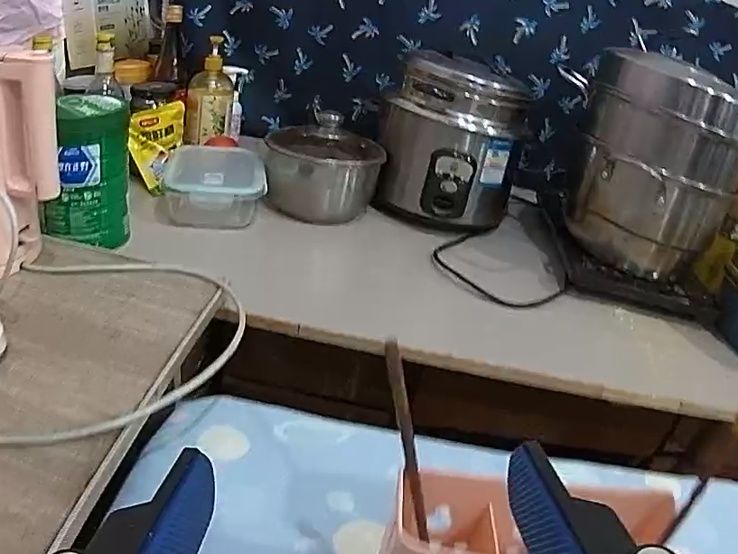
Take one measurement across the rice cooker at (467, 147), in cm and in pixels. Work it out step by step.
True span ≈ 22.3 cm
Opposite edges: (381, 122), (517, 162)
Span in the image = √((517 − 381)² + (162 − 122)²) = 142 px
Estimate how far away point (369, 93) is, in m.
1.059
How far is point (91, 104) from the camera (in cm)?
59.7
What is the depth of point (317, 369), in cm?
69.3
